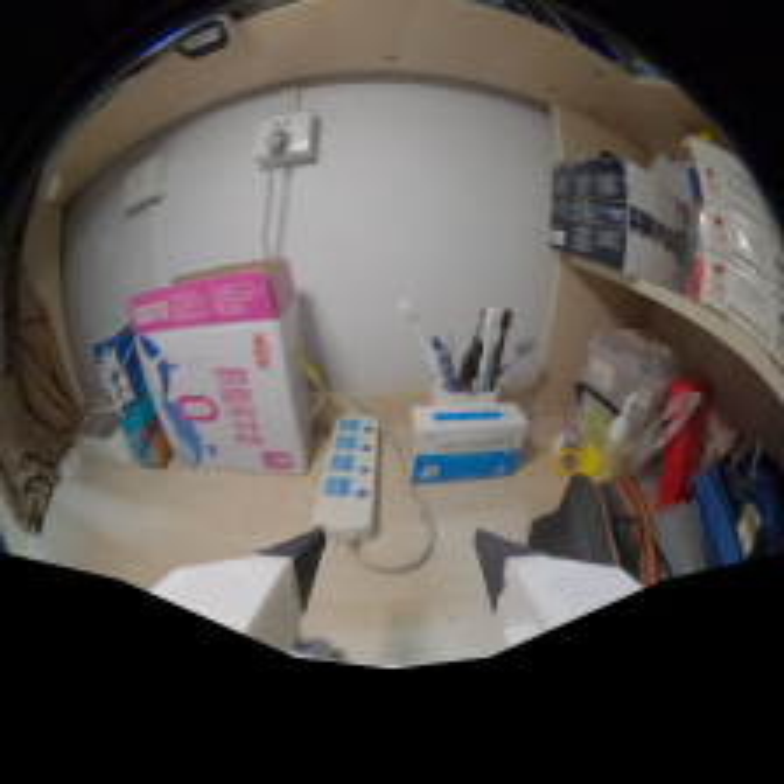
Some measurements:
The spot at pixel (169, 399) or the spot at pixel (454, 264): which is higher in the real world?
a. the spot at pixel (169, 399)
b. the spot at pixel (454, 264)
b
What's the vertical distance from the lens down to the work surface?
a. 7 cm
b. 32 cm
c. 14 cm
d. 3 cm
b
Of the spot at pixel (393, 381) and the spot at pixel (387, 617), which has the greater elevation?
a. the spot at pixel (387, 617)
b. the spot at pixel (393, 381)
b
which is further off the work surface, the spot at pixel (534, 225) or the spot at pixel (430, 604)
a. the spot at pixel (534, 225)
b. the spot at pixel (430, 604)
a
